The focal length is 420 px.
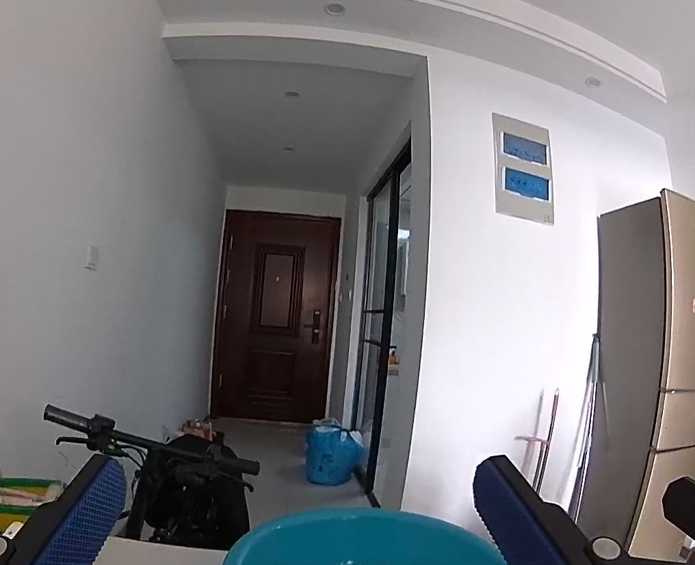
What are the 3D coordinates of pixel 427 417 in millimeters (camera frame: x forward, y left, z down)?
(1659, -342, 549)

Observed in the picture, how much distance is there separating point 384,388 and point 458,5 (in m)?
2.236

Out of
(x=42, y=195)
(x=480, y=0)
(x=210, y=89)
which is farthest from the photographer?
(x=210, y=89)

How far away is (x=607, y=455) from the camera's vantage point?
5.178ft

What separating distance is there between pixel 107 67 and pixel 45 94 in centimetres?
42.1

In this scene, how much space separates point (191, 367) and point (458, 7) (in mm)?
3078

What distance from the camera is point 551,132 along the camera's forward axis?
6.144ft

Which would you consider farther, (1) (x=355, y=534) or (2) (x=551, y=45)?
(2) (x=551, y=45)

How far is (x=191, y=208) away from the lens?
9.037ft

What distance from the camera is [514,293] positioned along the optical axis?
5.768ft

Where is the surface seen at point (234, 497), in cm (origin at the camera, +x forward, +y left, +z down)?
(117.5, 34.9, 68.0)

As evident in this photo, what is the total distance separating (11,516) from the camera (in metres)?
0.358

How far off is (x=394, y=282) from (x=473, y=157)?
3.626 feet

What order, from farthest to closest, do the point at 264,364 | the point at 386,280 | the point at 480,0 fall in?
the point at 264,364 > the point at 386,280 > the point at 480,0

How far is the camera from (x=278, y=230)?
4.408 meters

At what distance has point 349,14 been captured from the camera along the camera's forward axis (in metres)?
1.644

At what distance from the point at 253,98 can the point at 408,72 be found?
1028 mm

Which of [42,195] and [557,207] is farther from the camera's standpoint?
[557,207]

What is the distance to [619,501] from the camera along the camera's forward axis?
140.1cm

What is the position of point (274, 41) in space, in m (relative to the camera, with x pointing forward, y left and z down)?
(1.769, 0.312, -1.174)

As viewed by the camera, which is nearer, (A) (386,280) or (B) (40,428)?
(B) (40,428)

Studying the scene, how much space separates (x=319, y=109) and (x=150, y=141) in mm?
1213

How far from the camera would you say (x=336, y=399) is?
3804mm
